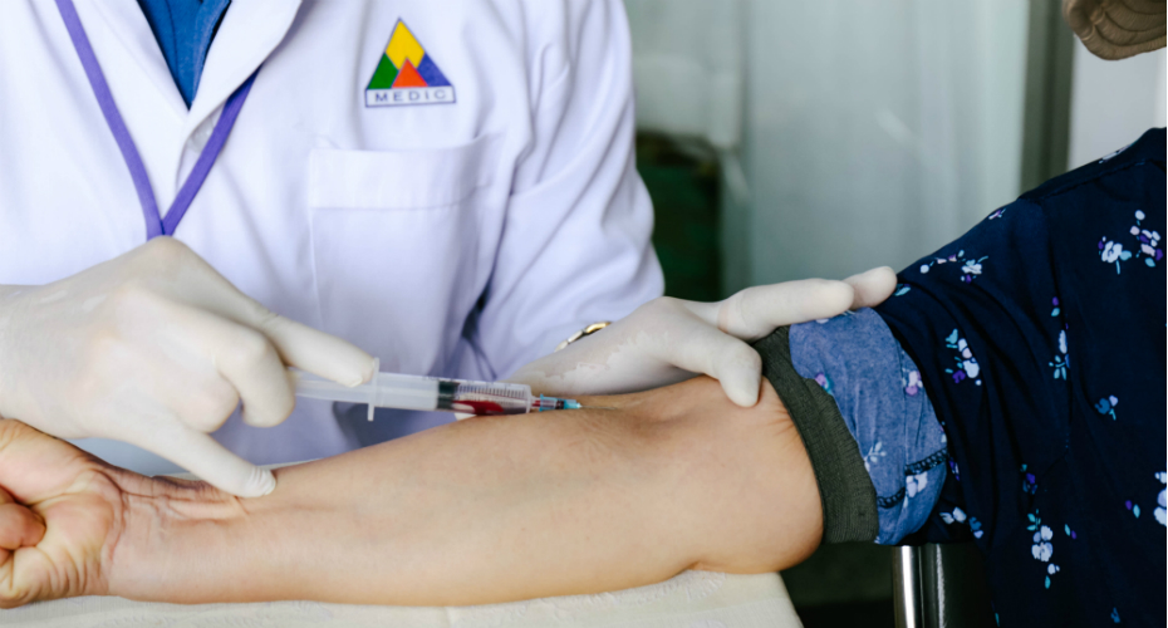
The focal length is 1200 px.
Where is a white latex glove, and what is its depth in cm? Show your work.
Location: (697, 338)
Opposite edges: (509, 379), (893, 285)
Apparent span = √((893 − 509)² + (379 − 285)²) = 395 px
True span ≈ 16.5 cm
Depth = focal length × true span ÷ apparent span = 1200 × 16.5 ÷ 395 = 50.1 cm
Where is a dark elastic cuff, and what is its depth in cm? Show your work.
Location: (823, 445)
Opposite edges: (773, 334), (868, 540)
Apparent span = √((868 − 773)² + (540 − 334)²) = 227 px
True span ≈ 8.7 cm
Depth = focal length × true span ÷ apparent span = 1200 × 8.7 ÷ 227 = 46.0 cm
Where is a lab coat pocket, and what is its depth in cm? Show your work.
Location: (398, 246)
Opposite edges: (388, 367), (406, 151)
Apparent span = √((406 − 388)² + (367 − 151)²) = 217 px
True span ≈ 10.3 cm
Depth = focal length × true span ÷ apparent span = 1200 × 10.3 ÷ 217 = 57.0 cm
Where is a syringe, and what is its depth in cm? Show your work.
Location: (430, 393)
Opposite edges: (297, 386), (578, 403)
Apparent span = √((578 − 297)² + (403 − 386)²) = 282 px
True span ≈ 10.8 cm
Depth = focal length × true span ÷ apparent span = 1200 × 10.8 ÷ 282 = 46.0 cm
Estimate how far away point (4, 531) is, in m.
0.42
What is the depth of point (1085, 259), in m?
0.46
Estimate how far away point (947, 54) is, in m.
0.83
